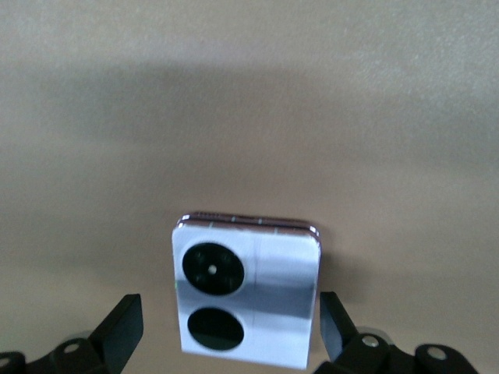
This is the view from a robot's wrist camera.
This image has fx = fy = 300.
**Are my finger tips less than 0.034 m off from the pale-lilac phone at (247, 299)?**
yes

